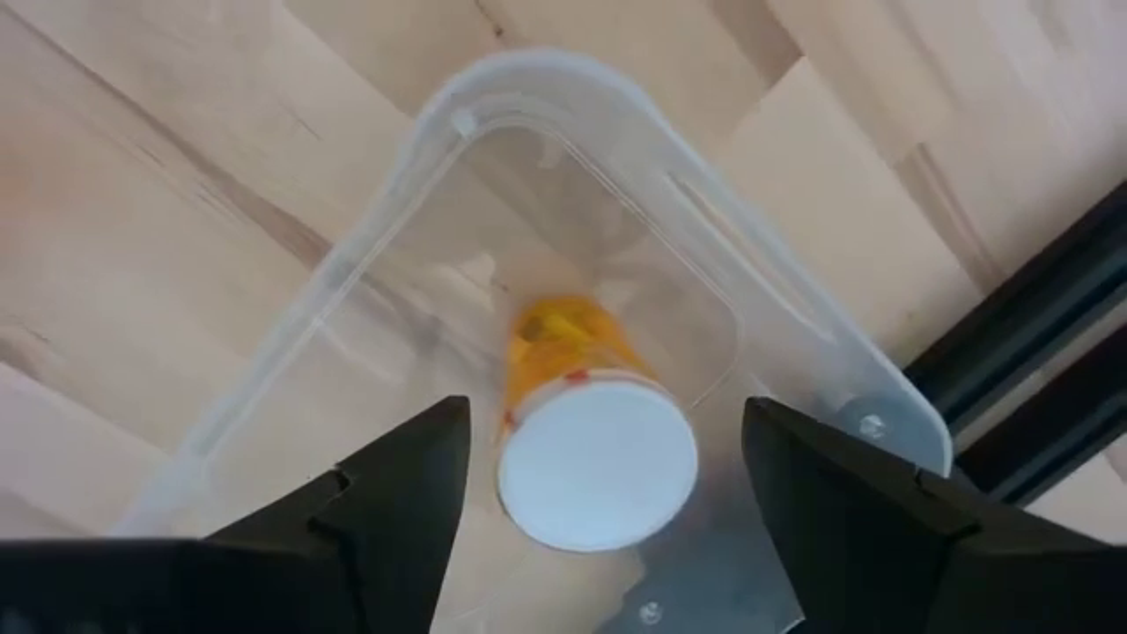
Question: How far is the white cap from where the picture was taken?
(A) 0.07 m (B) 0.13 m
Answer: B

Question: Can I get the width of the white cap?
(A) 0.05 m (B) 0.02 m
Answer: A

